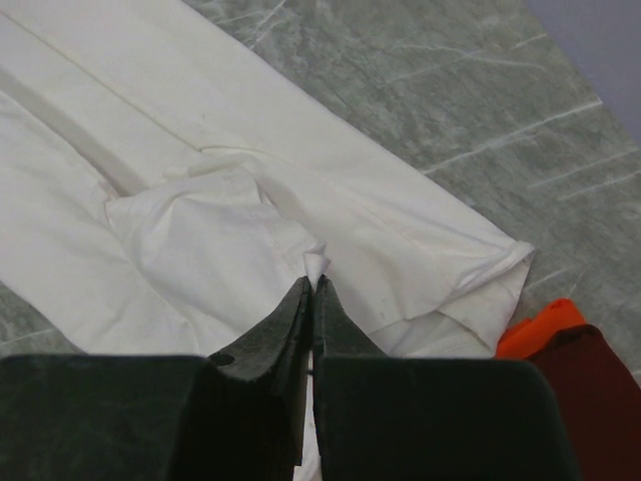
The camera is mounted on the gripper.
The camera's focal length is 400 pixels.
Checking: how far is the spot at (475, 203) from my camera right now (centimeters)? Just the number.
31
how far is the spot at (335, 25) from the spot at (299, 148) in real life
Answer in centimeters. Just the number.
10
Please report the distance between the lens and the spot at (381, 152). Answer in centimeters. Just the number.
30
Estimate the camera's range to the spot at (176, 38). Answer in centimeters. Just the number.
32
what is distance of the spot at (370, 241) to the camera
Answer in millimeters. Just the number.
304
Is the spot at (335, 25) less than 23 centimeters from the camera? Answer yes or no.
No
